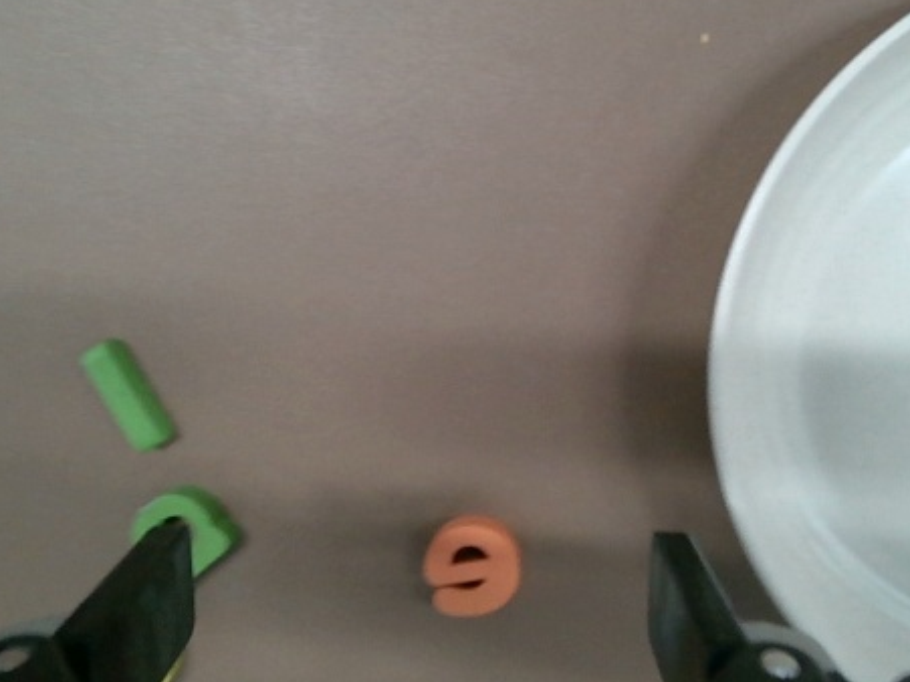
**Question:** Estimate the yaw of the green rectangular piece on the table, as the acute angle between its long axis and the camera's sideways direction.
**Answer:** 59°

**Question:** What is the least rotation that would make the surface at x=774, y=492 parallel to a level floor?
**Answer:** 44°

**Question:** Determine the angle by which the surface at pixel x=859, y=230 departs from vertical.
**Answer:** 77°

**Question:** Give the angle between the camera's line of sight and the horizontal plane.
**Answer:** 79°

